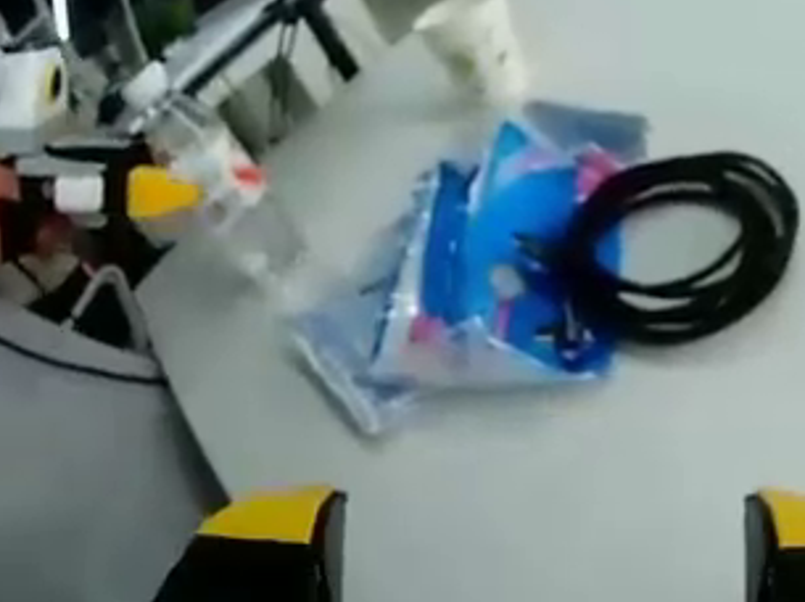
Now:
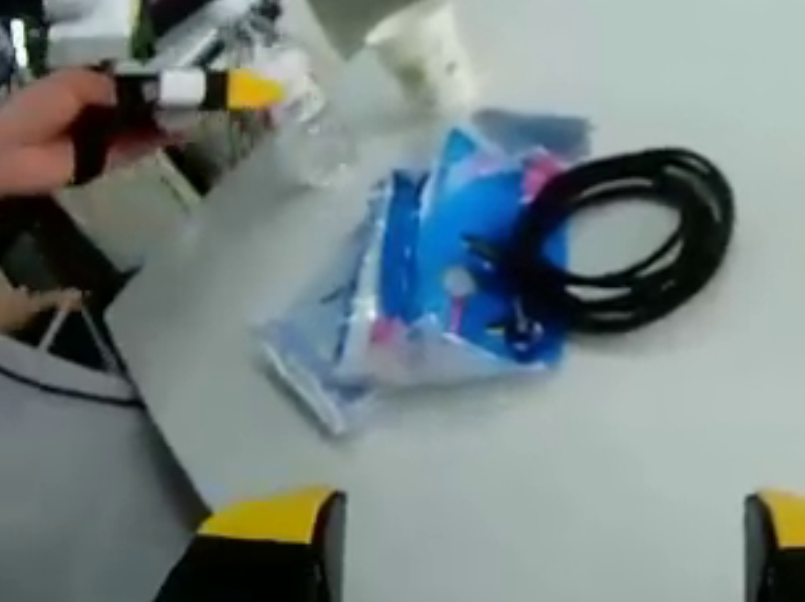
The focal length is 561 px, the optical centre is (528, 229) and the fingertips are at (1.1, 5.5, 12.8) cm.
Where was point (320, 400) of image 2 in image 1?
[353, 397]
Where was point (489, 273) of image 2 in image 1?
[539, 274]
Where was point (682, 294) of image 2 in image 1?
[741, 307]
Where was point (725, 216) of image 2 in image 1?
[788, 230]
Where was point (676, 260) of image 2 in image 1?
[736, 271]
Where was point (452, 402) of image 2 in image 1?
[495, 407]
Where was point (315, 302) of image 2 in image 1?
[353, 294]
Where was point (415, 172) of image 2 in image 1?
[464, 164]
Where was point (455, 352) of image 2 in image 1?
[500, 358]
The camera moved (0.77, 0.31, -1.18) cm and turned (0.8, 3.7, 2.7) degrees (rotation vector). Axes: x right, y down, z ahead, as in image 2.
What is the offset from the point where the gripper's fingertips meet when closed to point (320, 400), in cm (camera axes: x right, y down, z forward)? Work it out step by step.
Same point in image 1: (353, 397)
Lens distortion: too large to triangulate
Depth: about 24.1 cm
Right of the camera: about -9.7 cm
Down from the camera: about 8.0 cm
Offset = (right, down, depth) - fingertips = (-9.7, 8.0, 24.1) - (1.1, 5.5, 12.8) = (-10.8, 2.5, 11.3) cm
Would the fingertips close on that exact spot? no
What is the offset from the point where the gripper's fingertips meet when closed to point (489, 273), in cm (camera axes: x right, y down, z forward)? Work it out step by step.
Same point in image 1: (539, 274)
Lens distortion: small
With the camera's turn undone = (539, 274) rotated by (-0.8, -3.7, -2.7) degrees = (505, 282)
Disparity in x = 505 - 489 = 16 px
Pixels from centre = 505 - 528 = -23 px
Depth = (focal length * move right - pixels from centre * move ahead) / disparity = (561 * 0.77 - (-23) * (-1.18)) / 16 = (431.97 - 27.14) / 16 = 404.83 / 16 = 25.3 cm
Right of the camera = (x - centre x) * depth / focal length = (489 - 528) * 25.3 / 561 = -1.8 cm
Down from the camera = (y - centre y) * depth / focal length = (273 - 229) * 25.3 / 561 = 2.0 cm
Offset = (right, down, depth) - fingertips = (-1.8, 2.0, 25.3) - (1.1, 5.5, 12.8) = (-2.9, -3.5, 12.5) cm
Would the fingertips close on that exact spot? no
